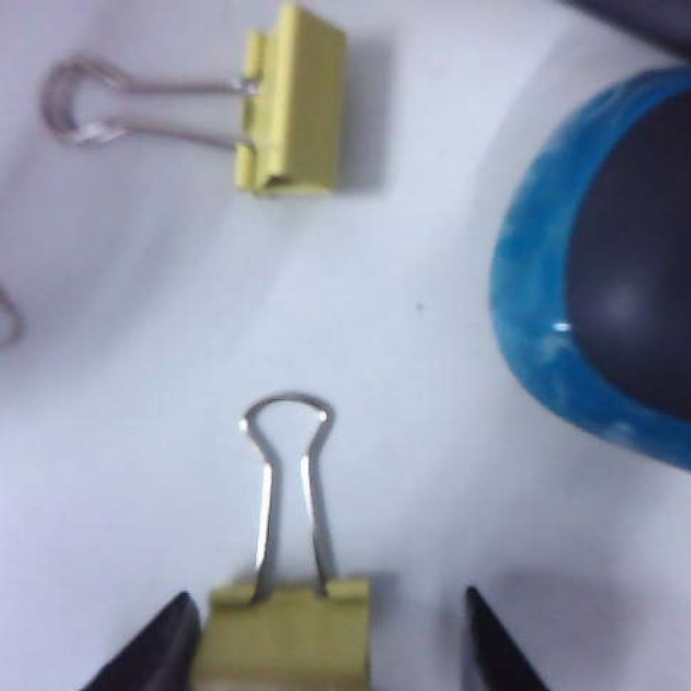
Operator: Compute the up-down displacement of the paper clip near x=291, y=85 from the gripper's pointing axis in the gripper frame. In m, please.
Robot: Roughly 0.063 metres up.
